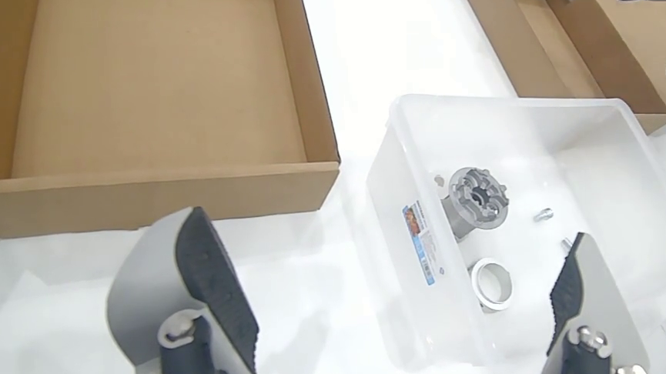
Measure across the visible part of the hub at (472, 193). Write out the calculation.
Real size ≈ 5.5 cm
Opposite edges: (463, 168), (485, 229)
Apparent size = sqrt((485 - 463)^2 + (229 - 168)^2) = 65 px
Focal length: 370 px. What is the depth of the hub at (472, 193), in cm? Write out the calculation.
Depth = focal length * real size / apparent size = 370 * 5.5 / 65 = 31.3 cm
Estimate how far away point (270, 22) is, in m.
0.37
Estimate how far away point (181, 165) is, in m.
0.28
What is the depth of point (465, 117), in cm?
31.1
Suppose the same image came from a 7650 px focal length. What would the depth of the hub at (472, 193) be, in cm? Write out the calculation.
Depth = focal length * real size / apparent size = 7650 * 5.5 / 65 = 647.3 cm
